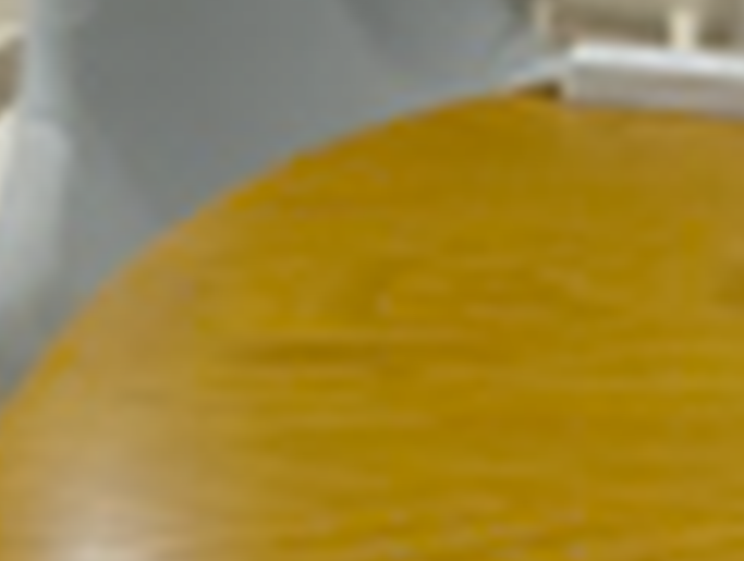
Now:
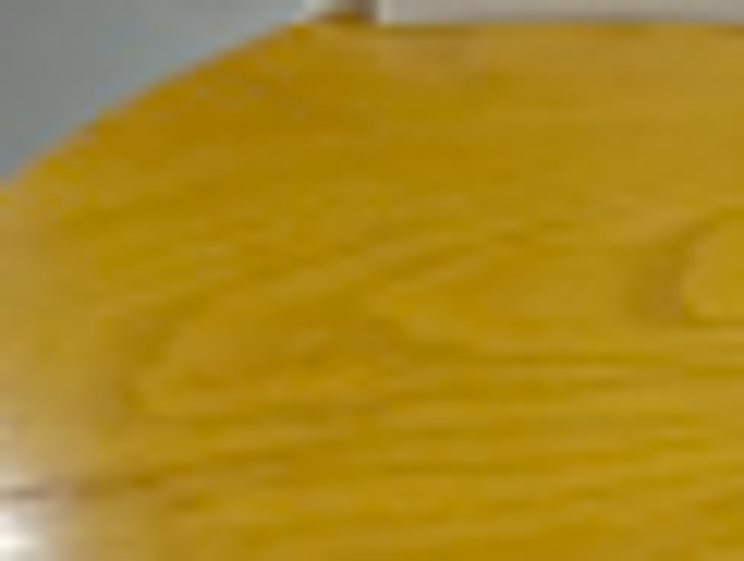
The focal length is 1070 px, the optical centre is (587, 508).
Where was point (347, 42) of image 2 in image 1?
[537, 110]
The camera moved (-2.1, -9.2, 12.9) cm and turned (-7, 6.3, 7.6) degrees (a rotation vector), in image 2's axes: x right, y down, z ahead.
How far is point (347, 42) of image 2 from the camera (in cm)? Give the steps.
Match in image 1: (537, 110)
Lens distortion: too large to triangulate
Depth ≈ 47.0 cm
